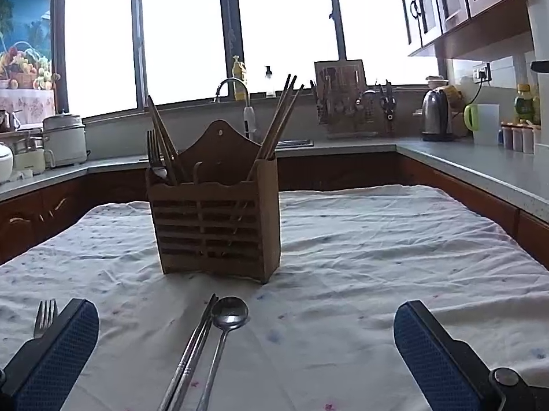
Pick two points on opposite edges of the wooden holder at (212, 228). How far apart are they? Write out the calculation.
Actual span: about 18.7 cm
Edge pixels: (210, 125), (215, 274)
Apparent span = sqrt((215 - 210)^2 + (274 - 125)^2) = 149 px
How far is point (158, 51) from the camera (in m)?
2.183
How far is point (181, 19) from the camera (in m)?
2.109
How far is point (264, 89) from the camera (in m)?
2.021
